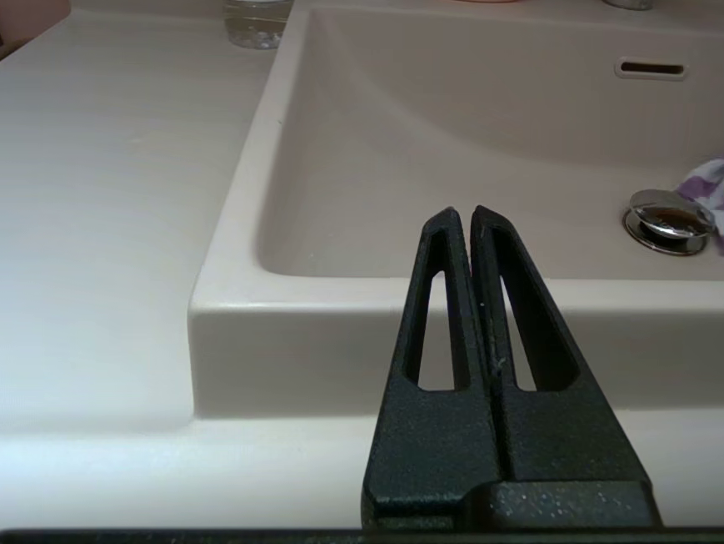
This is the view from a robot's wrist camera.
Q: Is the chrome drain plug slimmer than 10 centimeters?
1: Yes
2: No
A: 1
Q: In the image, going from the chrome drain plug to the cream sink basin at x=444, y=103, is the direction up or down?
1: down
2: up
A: 2
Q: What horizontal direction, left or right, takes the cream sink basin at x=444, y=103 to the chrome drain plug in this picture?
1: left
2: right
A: 2
